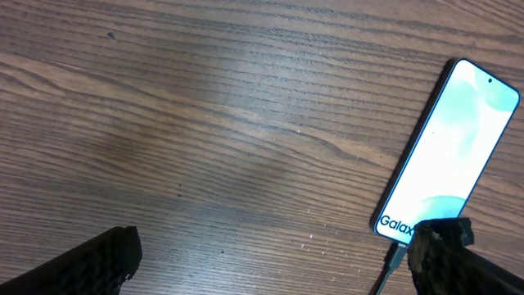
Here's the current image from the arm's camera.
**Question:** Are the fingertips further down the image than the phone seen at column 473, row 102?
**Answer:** yes

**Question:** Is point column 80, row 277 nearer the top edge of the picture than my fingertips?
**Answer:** no

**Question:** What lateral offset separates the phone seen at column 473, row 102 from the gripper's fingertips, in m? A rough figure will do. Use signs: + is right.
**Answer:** 0.17

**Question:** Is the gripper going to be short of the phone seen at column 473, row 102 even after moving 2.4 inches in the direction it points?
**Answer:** yes

